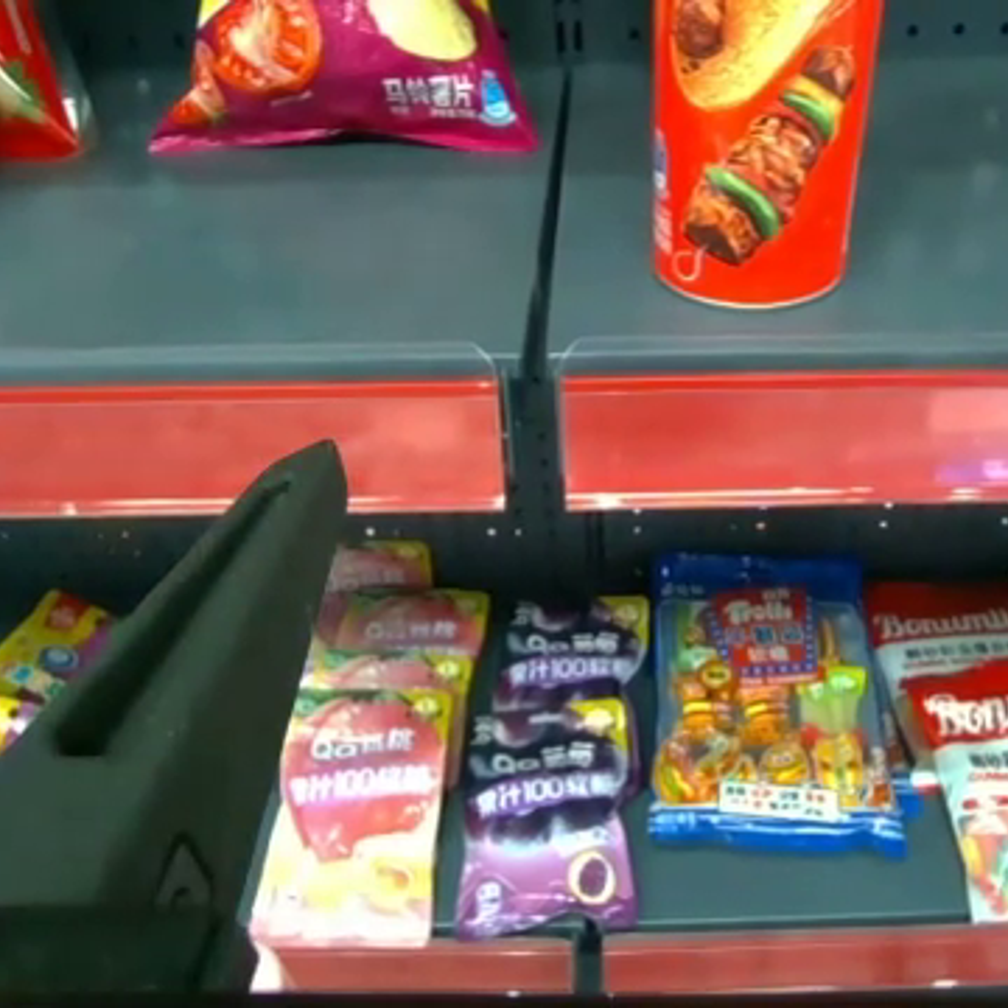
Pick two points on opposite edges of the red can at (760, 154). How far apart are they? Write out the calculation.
True span ~ 6.1 cm
Edges: (653, 154), (861, 154)
Span in pixels = 861 - 653 = 208 px
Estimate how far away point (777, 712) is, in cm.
62.2
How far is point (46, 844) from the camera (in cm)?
6.8
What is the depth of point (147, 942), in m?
0.061
